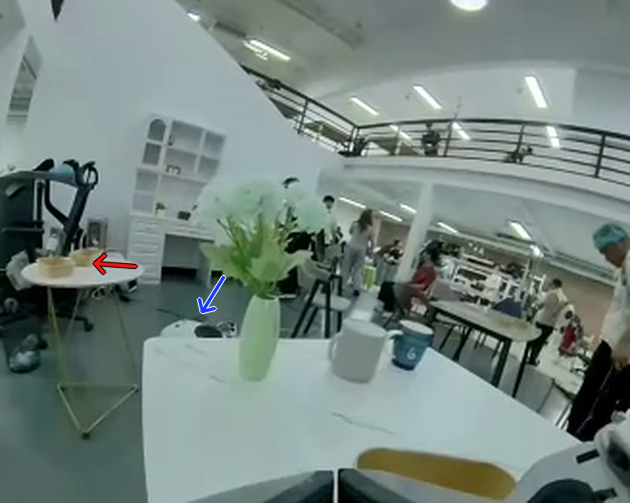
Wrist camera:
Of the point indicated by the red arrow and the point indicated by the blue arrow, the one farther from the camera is the point indicated by the blue arrow.
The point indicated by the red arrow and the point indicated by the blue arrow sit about 5.3 feet from each other.
